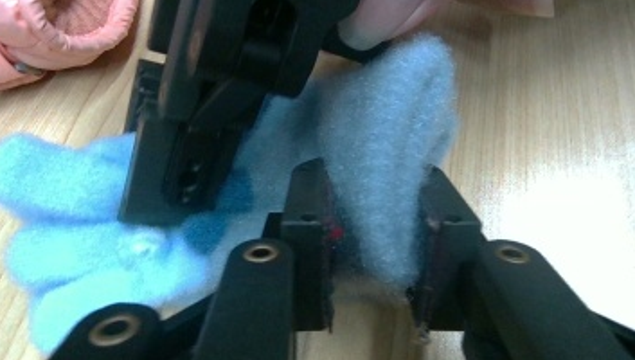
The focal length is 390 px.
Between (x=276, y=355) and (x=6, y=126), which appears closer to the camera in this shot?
(x=276, y=355)

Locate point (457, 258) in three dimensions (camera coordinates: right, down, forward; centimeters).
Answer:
(2.7, 1.5, 7.4)

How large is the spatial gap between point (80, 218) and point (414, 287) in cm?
9.1

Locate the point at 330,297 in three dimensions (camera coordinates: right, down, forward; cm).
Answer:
(0.3, 2.5, 8.2)

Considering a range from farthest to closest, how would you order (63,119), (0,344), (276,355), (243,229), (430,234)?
(63,119)
(0,344)
(243,229)
(430,234)
(276,355)

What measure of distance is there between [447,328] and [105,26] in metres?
0.172

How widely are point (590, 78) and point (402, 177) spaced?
0.090m

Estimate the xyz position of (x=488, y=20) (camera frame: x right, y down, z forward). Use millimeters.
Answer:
(66, -61, 147)

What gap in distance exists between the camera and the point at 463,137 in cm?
12.5

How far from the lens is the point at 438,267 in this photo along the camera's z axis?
0.246ft

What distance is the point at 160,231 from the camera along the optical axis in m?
0.107

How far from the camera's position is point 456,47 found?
5.66 inches

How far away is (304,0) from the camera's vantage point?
0.067m

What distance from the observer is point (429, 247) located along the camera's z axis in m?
0.076

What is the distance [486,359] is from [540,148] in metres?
0.077

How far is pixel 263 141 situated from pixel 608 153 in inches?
4.03

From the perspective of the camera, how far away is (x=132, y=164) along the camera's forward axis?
0.096m

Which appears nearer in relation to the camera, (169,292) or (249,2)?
(249,2)

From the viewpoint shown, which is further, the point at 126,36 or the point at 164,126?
the point at 126,36

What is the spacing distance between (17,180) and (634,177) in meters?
0.171

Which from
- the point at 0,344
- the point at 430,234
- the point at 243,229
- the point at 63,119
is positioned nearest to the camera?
the point at 430,234

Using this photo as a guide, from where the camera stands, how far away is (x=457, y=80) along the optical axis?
13.7cm

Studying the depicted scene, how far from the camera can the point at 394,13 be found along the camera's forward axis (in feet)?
0.277
